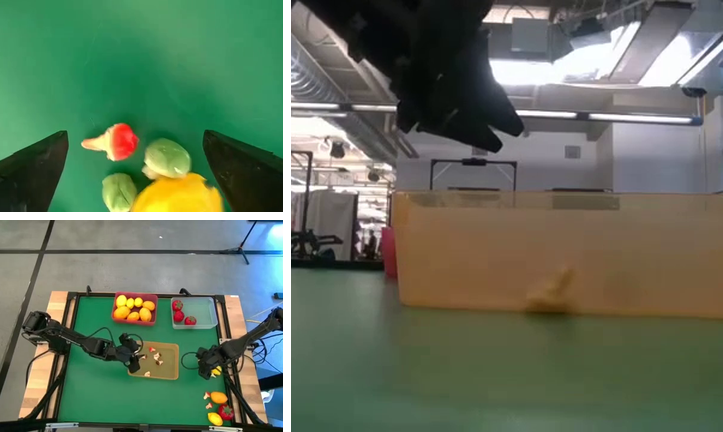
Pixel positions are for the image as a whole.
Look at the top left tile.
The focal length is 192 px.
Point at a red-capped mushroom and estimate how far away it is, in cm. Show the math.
Pixel: (112, 141)
Endpoints: (105, 132), (119, 160)
Span in pixels = √((119 - 105)² + (160 - 132)²) = 31 px
True span ≈ 2.1 cm
Depth = focal length × true span / span in pixels = 192 × 2.1 / 31 = 13.0 cm
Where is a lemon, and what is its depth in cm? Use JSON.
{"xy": [180, 194], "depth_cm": 10.5}
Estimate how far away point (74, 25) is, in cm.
13.1
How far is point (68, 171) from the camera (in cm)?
15.9
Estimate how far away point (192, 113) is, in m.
0.132
